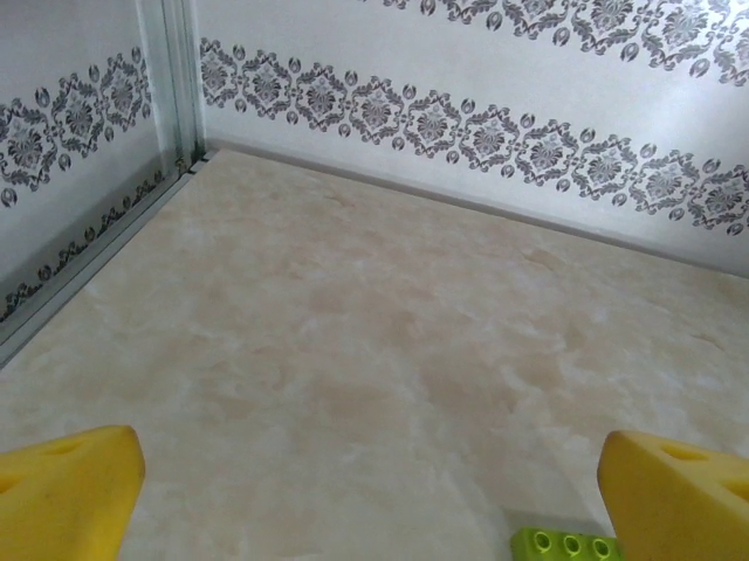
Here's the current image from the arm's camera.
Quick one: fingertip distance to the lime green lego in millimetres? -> 195 mm.
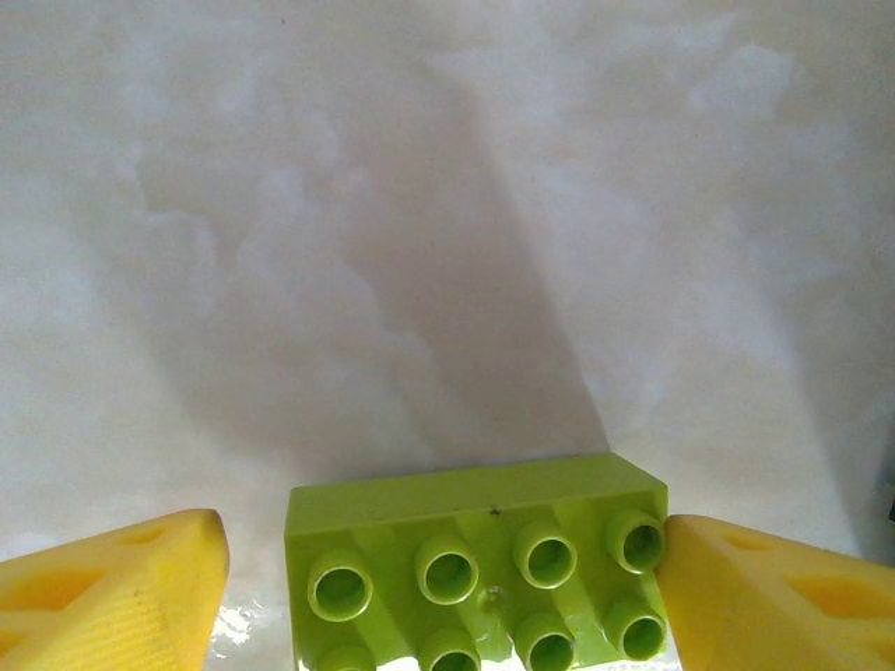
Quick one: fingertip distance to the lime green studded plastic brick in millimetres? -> 8 mm.
